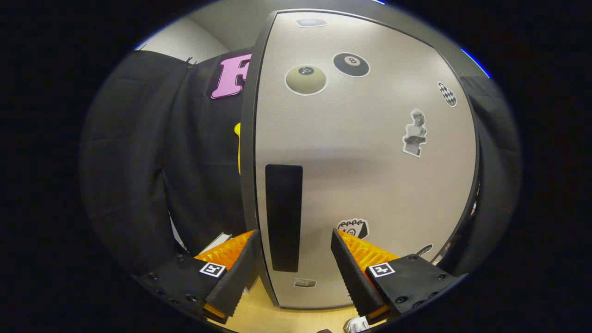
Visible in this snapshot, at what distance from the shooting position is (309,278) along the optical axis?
0.187 meters

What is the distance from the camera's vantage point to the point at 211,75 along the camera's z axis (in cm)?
61.0

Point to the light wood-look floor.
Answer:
[277,319]

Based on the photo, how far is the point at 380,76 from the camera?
0.126 meters

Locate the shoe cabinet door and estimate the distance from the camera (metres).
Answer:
(370, 185), 0.152 metres

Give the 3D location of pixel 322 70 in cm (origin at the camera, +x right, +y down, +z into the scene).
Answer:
(2.5, -13.1, 13.2)

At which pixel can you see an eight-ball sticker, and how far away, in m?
(351, 64), 0.126 m

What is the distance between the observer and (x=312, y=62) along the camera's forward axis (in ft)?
0.428

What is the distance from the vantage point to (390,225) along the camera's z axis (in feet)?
0.527

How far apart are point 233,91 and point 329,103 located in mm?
714

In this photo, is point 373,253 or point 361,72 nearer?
point 373,253

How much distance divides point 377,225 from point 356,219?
0.113ft

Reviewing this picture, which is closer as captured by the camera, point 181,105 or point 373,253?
point 373,253

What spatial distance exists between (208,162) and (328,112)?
2.391ft

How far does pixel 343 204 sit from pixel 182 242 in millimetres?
1202

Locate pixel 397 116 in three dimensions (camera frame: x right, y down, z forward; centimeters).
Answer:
(11.0, -7.2, 13.5)

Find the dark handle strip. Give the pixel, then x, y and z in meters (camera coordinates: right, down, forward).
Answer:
(283,217), at (-0.019, 0.057, 0.161)

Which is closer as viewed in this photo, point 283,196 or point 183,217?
point 283,196

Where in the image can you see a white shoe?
(357, 325)

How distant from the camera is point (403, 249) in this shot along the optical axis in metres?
0.169

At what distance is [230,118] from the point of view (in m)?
0.631

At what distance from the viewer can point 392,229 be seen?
0.162 metres
